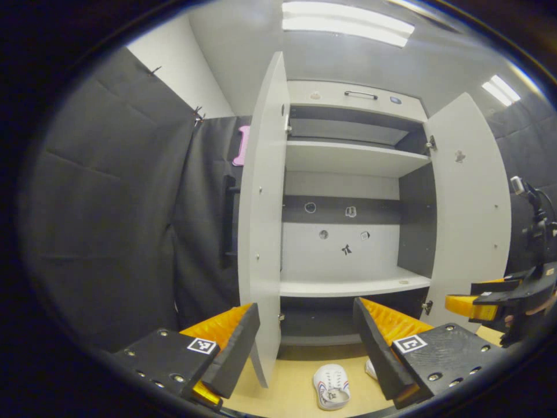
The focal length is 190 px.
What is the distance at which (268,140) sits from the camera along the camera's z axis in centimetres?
28.1

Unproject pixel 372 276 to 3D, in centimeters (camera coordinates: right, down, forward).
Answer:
(32.2, 27.3, 55.1)

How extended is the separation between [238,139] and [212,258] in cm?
67.6

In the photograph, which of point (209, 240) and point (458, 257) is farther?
point (209, 240)

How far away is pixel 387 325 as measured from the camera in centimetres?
9.1

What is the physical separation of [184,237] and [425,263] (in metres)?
0.992

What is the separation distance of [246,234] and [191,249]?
711mm

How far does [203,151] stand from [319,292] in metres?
0.887

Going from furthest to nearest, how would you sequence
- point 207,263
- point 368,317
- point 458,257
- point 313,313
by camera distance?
point 207,263 → point 313,313 → point 458,257 → point 368,317

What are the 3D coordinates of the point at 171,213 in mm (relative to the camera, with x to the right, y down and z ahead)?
(-545, 26, 828)

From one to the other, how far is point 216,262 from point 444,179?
93.6cm

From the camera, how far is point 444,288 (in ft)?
1.016

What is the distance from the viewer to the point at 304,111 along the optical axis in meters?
0.572

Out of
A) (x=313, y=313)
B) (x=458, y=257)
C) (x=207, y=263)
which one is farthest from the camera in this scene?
(x=207, y=263)

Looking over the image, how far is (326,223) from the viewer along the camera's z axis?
0.699 metres

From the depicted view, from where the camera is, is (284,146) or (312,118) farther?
(312,118)

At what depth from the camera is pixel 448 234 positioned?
1.149 ft

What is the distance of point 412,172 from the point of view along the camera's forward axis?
0.575 metres

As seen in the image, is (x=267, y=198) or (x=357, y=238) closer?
(x=267, y=198)

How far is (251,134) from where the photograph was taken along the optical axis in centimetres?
22.4

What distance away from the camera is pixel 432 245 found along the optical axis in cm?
42.3

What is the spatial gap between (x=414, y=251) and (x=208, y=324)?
688mm

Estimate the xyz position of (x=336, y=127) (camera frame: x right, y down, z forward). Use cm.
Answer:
(22.6, -38.1, 66.2)
